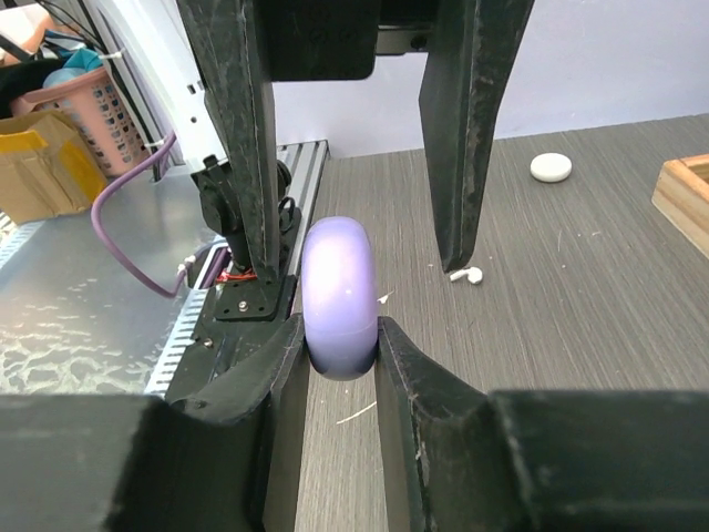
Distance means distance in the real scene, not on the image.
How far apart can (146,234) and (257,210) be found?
592 millimetres

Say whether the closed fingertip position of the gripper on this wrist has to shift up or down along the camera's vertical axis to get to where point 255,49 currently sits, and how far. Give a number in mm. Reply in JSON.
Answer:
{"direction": "up", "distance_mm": 69}

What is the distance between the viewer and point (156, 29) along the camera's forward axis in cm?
36.9

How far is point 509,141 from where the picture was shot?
0.651m

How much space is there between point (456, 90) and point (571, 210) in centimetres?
46.1

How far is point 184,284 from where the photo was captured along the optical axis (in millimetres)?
532

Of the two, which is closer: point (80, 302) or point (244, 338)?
point (244, 338)

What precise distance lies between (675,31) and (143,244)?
31.43 inches

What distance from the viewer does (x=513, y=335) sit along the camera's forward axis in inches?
15.54

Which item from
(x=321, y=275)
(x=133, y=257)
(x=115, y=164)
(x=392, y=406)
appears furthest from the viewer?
(x=115, y=164)

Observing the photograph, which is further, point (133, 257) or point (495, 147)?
point (495, 147)

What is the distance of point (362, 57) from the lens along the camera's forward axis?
14.9 centimetres

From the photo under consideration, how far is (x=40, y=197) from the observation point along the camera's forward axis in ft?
2.263

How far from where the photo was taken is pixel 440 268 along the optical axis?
475 millimetres

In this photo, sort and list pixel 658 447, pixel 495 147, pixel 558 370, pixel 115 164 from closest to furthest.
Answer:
pixel 658 447, pixel 558 370, pixel 495 147, pixel 115 164

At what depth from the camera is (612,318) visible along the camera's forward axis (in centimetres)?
38.9

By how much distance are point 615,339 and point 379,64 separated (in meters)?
0.502

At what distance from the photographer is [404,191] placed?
601mm

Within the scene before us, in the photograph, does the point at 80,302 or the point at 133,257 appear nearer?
the point at 80,302

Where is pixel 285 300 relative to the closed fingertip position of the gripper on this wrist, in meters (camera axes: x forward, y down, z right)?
(0.328, 0.015, -0.067)

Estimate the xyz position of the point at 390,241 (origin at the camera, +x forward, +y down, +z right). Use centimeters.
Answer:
(52.5, -3.6, 5.0)

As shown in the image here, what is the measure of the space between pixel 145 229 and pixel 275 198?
60.1 cm

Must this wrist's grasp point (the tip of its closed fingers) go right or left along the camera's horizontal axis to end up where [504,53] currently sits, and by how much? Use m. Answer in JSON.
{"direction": "right", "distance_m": 0.040}

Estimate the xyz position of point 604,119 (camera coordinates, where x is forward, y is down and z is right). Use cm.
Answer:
(67.8, -23.9, 40.2)

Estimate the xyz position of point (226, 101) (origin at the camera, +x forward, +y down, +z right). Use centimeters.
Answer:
(10.3, -4.0, -2.9)

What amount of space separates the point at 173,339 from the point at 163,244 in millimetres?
196

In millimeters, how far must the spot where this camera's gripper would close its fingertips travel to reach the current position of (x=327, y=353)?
35
